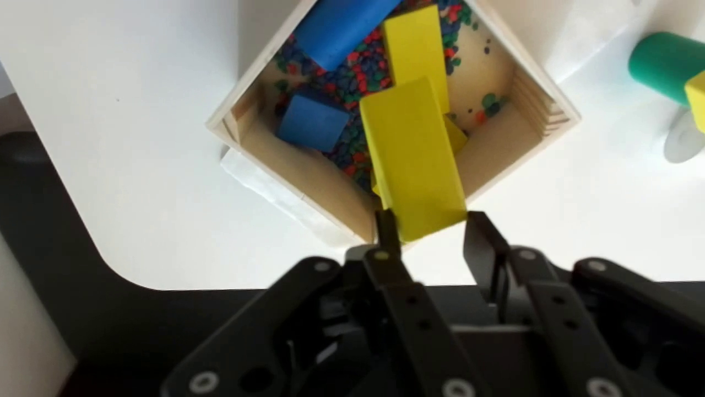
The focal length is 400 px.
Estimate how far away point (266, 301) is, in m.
0.104
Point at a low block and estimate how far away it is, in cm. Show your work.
Pixel: (314, 120)
Edges: (287, 109), (340, 134)
Apparent size = sqrt((340 - 287)^2 + (134 - 109)^2) = 59 px
Real size: about 3.7 cm
Distance from the camera = focal length * real size / apparent size = 400 * 3.7 / 59 = 25.1 cm
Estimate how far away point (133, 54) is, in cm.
24.8
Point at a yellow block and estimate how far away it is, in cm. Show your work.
Pixel: (422, 194)
Edges: (392, 88), (432, 232)
Apparent size = sqrt((432 - 392)^2 + (232 - 88)^2) = 149 px
Real size: about 6.1 cm
Distance from the camera = focal length * real size / apparent size = 400 * 6.1 / 149 = 16.4 cm
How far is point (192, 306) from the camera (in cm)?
77.9
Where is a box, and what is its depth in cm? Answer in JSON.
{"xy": [287, 171], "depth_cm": 23.3}
